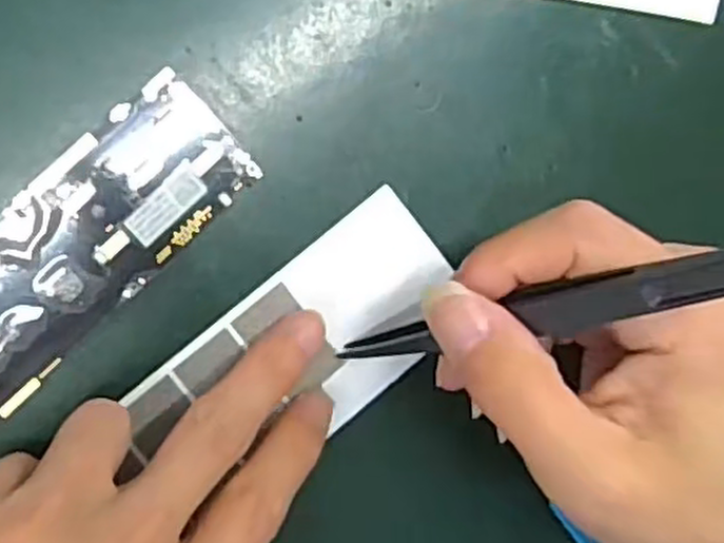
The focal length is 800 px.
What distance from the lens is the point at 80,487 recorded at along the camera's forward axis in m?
0.189

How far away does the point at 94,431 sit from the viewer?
0.200 m

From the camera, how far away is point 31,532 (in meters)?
0.177

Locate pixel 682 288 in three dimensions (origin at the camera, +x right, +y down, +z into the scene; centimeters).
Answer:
(7.0, 0.3, 19.5)

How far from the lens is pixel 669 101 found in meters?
0.283

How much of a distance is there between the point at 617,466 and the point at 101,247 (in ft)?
0.473

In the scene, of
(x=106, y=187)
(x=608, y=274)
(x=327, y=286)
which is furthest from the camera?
(x=327, y=286)

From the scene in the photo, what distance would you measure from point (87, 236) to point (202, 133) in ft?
0.150

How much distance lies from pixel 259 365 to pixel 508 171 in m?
0.103

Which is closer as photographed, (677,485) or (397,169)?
(677,485)

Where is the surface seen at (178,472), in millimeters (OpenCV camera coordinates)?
(-45, 49, 194)

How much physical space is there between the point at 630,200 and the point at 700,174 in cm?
2.9

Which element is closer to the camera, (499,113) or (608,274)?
(608,274)

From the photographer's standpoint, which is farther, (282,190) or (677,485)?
(282,190)

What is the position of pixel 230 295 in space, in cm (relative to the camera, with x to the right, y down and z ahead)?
(-4.0, 0.7, 23.8)

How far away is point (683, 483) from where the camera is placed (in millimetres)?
213

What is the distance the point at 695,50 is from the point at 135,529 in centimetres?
23.3

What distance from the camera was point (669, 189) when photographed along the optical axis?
11.35 inches

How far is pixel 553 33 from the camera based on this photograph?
0.269 metres

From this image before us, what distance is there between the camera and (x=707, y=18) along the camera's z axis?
0.925 feet

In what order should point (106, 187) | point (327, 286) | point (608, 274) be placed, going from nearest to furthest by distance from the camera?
point (608, 274), point (106, 187), point (327, 286)

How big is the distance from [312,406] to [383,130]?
0.086 metres

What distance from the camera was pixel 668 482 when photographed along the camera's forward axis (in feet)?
0.693
